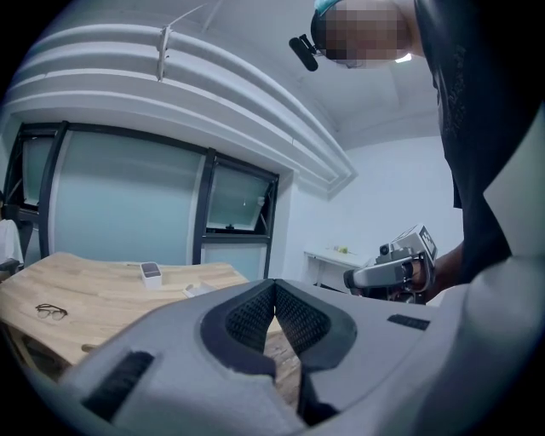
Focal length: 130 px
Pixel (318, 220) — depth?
1.94 m
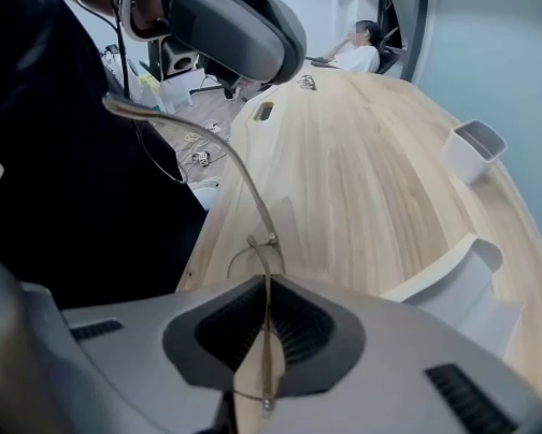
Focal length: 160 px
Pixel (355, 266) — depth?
0.14 m
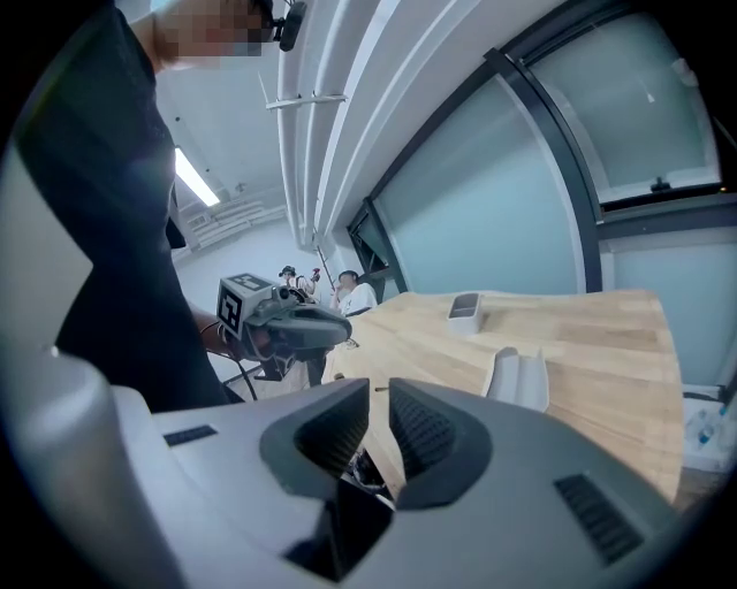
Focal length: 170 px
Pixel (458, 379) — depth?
0.34 m
